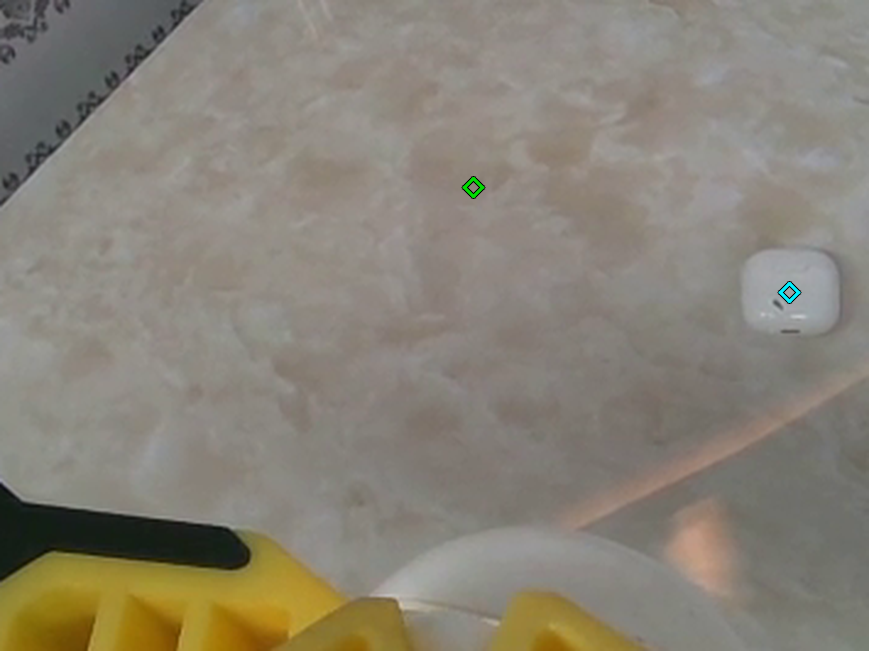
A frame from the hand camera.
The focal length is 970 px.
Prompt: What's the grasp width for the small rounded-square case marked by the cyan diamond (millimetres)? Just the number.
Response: 45

